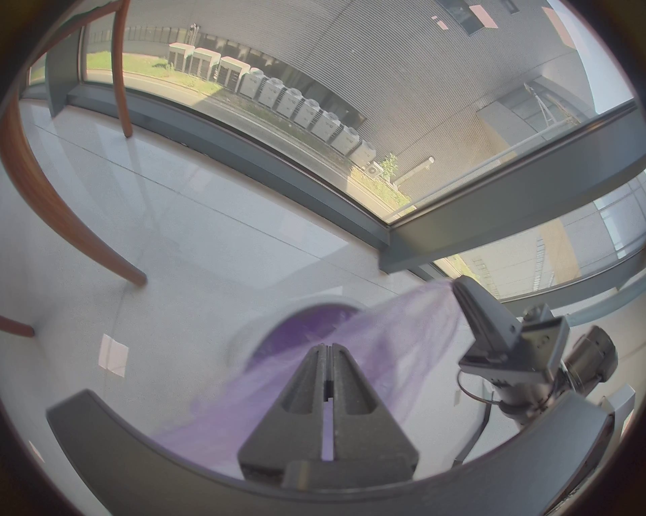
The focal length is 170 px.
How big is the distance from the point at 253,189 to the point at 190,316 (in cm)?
34.0

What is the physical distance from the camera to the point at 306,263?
459mm

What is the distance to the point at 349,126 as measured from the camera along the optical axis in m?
0.366

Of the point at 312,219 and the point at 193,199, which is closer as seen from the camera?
the point at 193,199

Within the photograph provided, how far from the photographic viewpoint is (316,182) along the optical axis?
19.52 inches

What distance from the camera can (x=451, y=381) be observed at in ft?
2.551

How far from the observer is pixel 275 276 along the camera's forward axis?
40.3 centimetres

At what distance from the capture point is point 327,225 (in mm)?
539

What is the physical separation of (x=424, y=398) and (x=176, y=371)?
926mm

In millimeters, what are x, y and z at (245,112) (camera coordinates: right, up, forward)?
(-203, 384, 350)

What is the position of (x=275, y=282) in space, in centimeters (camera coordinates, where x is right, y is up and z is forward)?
(-11.0, -5.6, 39.9)

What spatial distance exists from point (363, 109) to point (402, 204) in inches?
12.85

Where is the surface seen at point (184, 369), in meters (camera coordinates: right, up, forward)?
(-0.263, -0.212, 0.242)

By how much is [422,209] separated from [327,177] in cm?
32.9

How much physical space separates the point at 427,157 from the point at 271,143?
43.1 centimetres

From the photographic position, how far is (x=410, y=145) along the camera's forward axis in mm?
372

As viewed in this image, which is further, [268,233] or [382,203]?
[382,203]

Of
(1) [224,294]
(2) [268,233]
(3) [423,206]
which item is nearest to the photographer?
(1) [224,294]

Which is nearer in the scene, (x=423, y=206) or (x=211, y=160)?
(x=211, y=160)

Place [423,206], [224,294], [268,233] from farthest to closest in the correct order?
[423,206] > [268,233] > [224,294]

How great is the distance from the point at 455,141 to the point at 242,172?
0.561 meters

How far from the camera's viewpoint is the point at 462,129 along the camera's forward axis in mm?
289

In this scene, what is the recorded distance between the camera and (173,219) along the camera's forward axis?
0.302 metres
